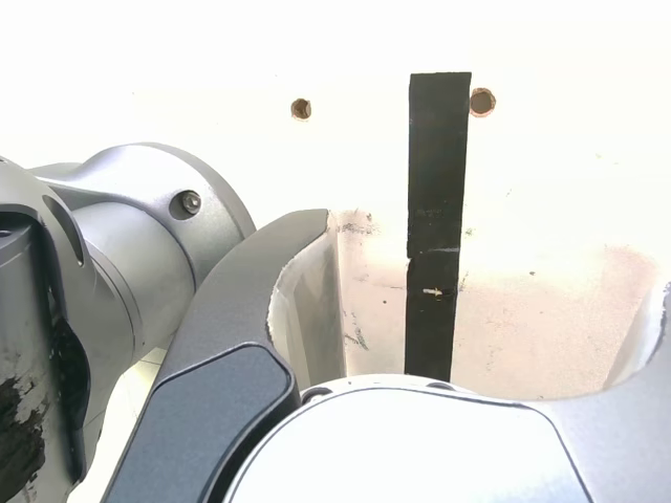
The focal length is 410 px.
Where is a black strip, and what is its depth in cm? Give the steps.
Pixel: (438, 94)
Edge pixels: (407, 224), (460, 226)
Span in pixels = sqrt((460 - 407)^2 + (226 - 224)^2) = 53 px
Actual span ≈ 1.9 cm
Distance = focal length * actual span / span in pixels = 410 * 1.9 / 53 = 14.7 cm
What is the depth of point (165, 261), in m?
0.16
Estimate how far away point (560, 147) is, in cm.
13.3
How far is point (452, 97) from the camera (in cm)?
13.8
